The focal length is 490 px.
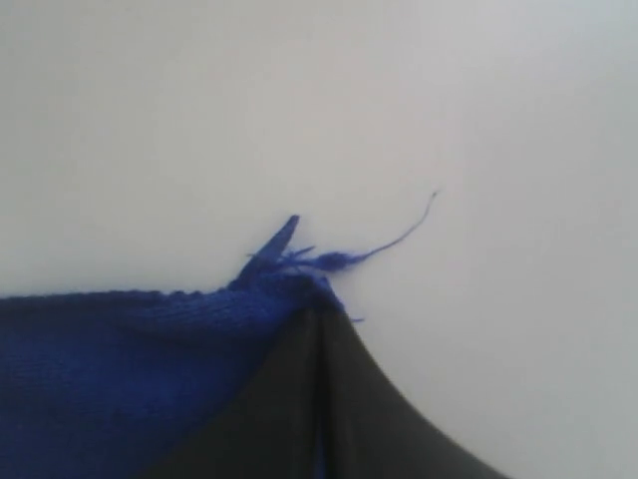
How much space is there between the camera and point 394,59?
0.414 ft

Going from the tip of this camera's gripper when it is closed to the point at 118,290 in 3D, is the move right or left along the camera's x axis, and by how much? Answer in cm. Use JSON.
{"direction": "left", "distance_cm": 4.8}

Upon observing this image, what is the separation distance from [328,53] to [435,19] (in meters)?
0.029

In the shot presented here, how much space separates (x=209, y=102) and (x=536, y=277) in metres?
0.092

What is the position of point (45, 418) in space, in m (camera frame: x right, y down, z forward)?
(-0.062, 0.045, 0.112)

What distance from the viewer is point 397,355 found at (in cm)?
12.0

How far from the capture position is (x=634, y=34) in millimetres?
128

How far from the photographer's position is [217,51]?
12.5 centimetres

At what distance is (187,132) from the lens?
4.86 inches

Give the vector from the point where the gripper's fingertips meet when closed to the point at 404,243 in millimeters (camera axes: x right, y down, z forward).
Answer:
(22, -26, 2)

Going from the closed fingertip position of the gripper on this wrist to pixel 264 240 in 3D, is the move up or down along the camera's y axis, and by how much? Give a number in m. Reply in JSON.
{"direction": "up", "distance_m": 0.027}

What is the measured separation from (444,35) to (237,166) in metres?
0.063

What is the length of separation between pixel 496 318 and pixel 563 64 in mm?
67

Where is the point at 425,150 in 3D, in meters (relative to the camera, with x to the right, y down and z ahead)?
(0.027, -0.018, 0.124)

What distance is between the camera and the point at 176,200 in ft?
0.400

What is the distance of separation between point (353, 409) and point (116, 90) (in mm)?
96

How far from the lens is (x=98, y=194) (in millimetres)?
122

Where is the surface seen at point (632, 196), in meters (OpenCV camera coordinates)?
(0.079, -0.006, 0.124)

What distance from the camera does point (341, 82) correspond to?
0.125 metres

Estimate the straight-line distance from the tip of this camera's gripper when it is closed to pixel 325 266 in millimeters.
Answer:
21

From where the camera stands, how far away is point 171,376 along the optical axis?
0.115m

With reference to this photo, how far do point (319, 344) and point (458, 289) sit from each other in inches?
1.66
